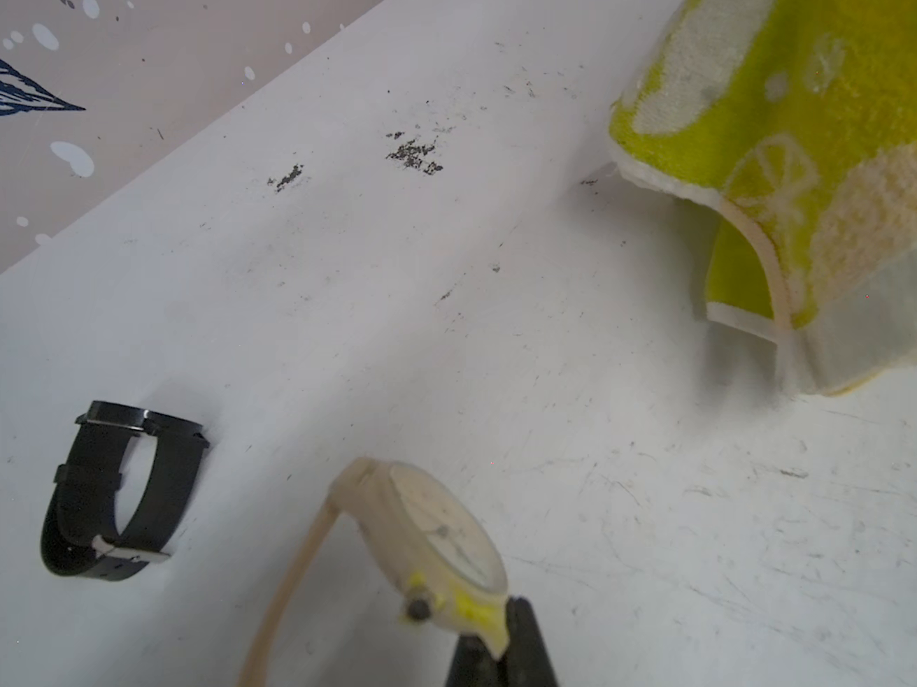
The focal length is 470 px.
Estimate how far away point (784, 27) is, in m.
0.136
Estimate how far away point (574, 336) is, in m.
0.210
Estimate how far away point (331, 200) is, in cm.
30.8
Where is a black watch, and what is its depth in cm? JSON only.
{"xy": [119, 487], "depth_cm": 20.7}
